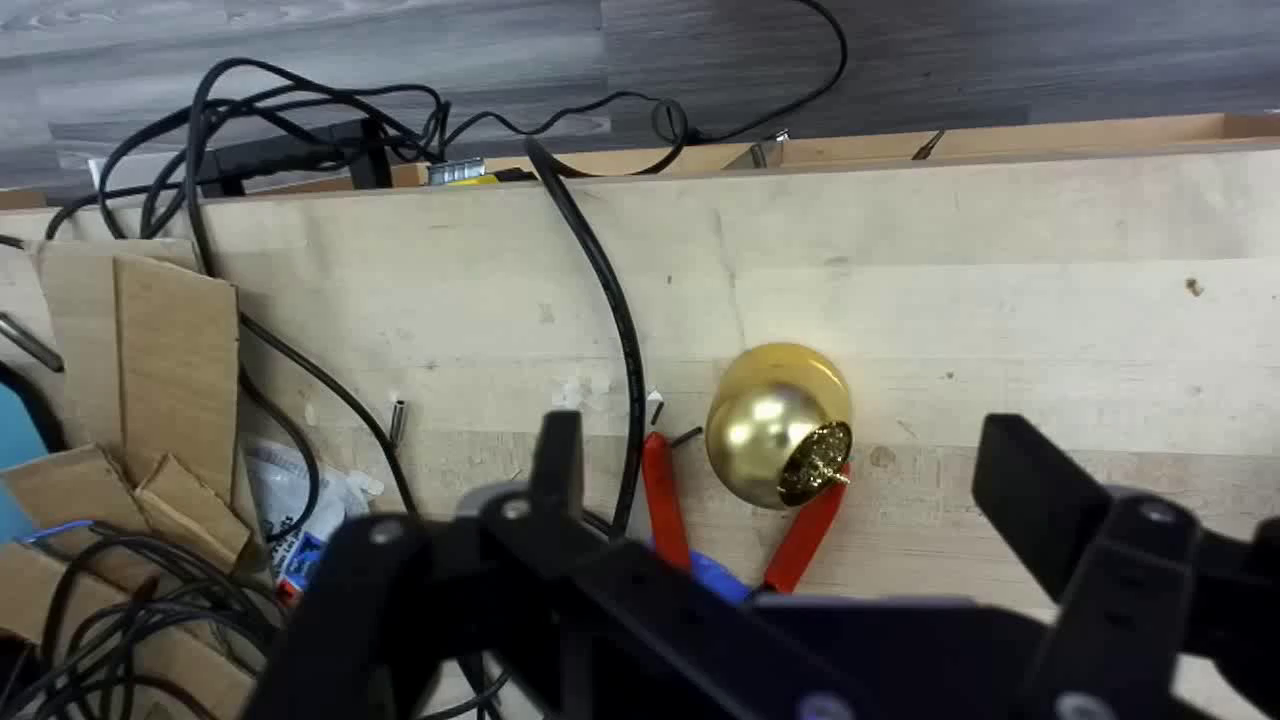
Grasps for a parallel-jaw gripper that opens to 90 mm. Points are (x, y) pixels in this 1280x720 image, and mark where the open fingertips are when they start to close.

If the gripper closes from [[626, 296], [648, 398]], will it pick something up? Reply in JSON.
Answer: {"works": false, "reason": "too_narrow"}

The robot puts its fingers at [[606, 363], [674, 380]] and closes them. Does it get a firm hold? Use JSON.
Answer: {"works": true}

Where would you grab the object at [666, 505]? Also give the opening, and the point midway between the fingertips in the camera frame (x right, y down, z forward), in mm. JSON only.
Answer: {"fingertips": [[612, 365], [667, 357]], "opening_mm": 30, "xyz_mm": [-2, 0, 383]}

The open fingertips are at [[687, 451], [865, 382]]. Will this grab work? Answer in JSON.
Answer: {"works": true}

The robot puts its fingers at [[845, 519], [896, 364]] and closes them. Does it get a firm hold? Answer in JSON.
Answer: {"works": false, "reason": "slips"}

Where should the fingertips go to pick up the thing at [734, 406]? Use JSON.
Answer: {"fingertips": [[694, 465], [865, 385]]}

